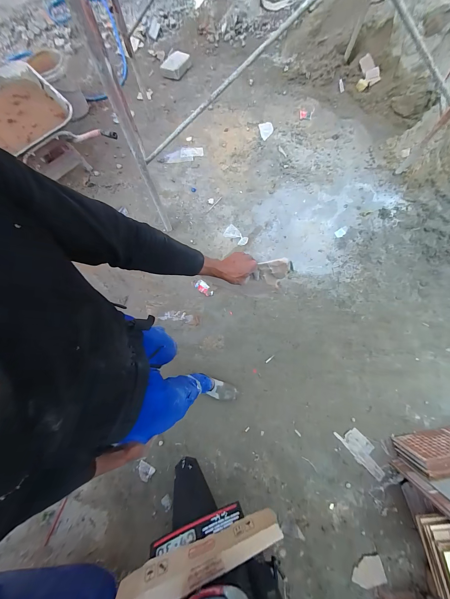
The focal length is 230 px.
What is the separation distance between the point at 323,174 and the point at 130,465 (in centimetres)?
256.9

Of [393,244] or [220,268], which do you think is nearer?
[220,268]

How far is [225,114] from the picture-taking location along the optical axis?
2293mm

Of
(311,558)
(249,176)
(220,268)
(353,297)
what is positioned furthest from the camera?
(249,176)

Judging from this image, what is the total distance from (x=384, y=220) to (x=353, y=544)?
2.103m

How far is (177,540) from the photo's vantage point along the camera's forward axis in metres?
0.708

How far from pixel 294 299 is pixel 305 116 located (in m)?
1.891

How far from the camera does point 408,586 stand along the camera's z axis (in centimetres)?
115.1

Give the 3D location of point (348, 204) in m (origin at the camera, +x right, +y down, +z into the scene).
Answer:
(1.009, -0.781, 1.895)

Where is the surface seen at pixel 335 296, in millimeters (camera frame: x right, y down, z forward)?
(776, -19, 1625)

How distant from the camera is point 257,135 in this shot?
2205mm

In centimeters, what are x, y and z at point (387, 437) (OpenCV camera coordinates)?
(94.4, 80.6, 134.8)

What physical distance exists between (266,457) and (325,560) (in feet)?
1.770

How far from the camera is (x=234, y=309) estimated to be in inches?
63.29

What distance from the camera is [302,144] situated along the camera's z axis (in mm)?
2101

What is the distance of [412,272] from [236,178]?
61.46 inches

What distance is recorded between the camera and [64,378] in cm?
25.5

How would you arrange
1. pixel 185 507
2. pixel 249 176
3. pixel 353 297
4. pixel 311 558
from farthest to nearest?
pixel 249 176 → pixel 353 297 → pixel 311 558 → pixel 185 507

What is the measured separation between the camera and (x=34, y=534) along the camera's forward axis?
1268 mm

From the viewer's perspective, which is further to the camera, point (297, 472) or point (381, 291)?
point (381, 291)

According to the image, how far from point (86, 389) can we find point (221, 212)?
1.791 meters

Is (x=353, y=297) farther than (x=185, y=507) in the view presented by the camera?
Yes

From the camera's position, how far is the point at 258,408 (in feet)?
4.542
